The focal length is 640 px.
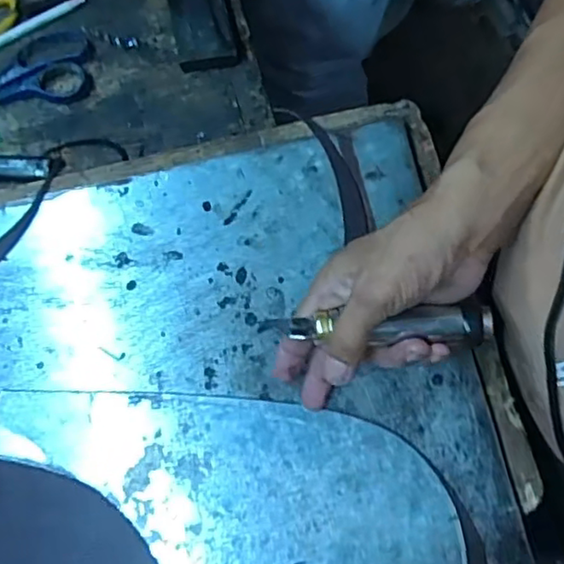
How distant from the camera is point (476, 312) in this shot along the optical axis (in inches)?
15.36

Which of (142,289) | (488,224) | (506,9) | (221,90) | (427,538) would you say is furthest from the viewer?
(506,9)

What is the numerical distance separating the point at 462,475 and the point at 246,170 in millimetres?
269

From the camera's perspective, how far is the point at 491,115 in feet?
1.197

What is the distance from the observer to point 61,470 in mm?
433

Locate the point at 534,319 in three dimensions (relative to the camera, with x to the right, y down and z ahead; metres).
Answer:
(0.161, 0.024, 0.412)

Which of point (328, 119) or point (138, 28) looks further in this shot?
point (138, 28)

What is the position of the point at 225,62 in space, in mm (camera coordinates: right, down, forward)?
(-50, -193, 558)

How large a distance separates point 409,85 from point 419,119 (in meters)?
1.172

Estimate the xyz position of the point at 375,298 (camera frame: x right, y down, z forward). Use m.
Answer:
(0.052, 0.009, 0.354)

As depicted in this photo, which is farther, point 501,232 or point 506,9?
point 506,9

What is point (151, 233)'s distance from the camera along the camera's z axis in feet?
1.591

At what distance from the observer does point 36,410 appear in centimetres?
44.5

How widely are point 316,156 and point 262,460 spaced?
22.9cm

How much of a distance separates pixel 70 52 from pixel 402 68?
1.219 metres

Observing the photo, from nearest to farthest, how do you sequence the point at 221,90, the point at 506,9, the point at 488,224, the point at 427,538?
the point at 488,224 → the point at 427,538 → the point at 221,90 → the point at 506,9

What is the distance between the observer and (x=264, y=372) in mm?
452

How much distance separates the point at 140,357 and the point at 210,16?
30.4 centimetres

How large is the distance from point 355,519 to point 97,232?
0.278 metres

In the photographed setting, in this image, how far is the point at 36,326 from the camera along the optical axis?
465 mm

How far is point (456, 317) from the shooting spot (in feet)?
1.273

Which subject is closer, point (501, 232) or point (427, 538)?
point (501, 232)

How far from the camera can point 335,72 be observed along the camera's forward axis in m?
1.241
